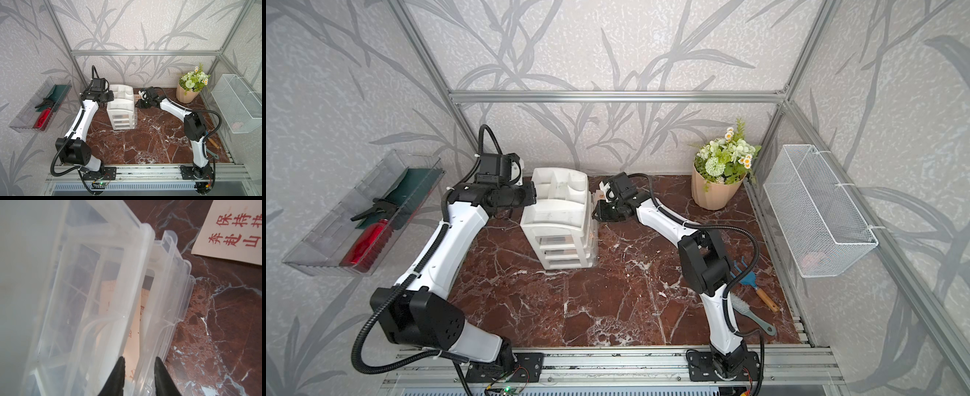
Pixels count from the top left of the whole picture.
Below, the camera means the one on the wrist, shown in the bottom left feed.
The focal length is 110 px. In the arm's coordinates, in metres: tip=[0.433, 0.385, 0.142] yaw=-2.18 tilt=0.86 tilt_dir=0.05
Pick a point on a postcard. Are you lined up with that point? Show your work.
Postcard: pixel (250, 238)
Spot straight below the gripper: (180, 340)
Offset right in the image ≈ 0.107 m
Offset up in the image ≈ 0.142 m
Image right, in the arm's axes = (cos(yaw), sin(yaw)) = (cos(-2.18), sin(-2.18)) = (-0.572, -0.820)
Image up, in the arm's axes = (-sin(yaw), cos(yaw)) = (0.820, -0.572)
Move = offset right · image right + offset up · image up = 0.107 · (-0.572, -0.820) + 0.142 · (0.820, -0.572) = (0.055, -0.169) m
Goal = tip + move = (0.433, 0.385) + (0.055, -0.169) = (0.488, 0.216) m
Length of the move = √(0.055² + (-0.169)²) = 0.178 m
Lined up (within 0.02 m)? 0.178 ≥ 0.02, so no
